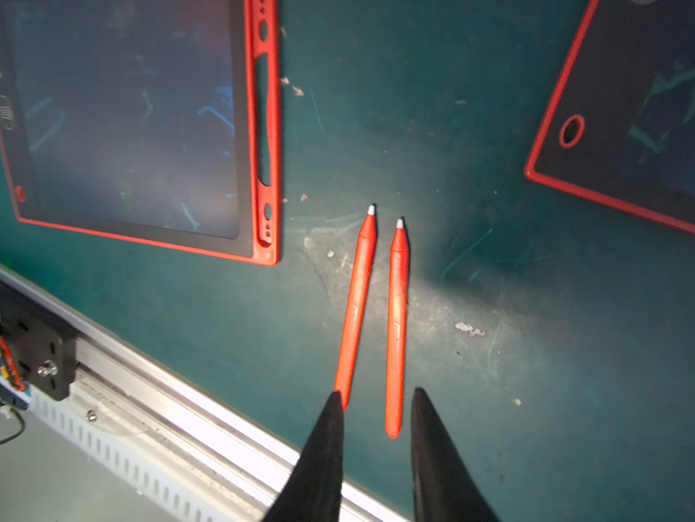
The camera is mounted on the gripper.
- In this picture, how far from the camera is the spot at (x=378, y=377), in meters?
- 0.171m or so.
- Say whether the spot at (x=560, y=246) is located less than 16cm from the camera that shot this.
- Yes
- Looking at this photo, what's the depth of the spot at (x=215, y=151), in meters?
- Depth: 0.168m.
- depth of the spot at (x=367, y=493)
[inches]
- 7.7in.
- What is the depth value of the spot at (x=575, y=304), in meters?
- The spot at (x=575, y=304) sits about 0.125m away.
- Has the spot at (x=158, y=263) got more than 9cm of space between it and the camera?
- Yes
